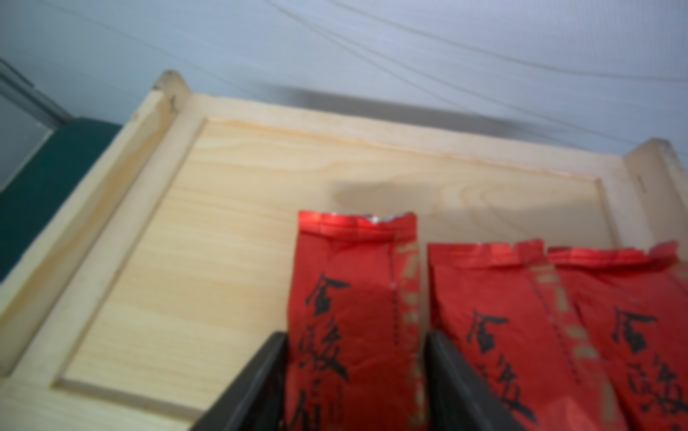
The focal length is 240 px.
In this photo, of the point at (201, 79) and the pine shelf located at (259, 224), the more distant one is the point at (201, 79).
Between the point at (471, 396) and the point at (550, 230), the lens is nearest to the point at (471, 396).
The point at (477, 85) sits 25 centimetres from the camera.
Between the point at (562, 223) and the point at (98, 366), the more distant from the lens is the point at (562, 223).
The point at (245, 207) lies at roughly 14 centimetres from the camera.
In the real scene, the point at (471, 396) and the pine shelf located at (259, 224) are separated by 11 centimetres, point to point.
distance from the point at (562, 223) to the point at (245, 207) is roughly 18 centimetres
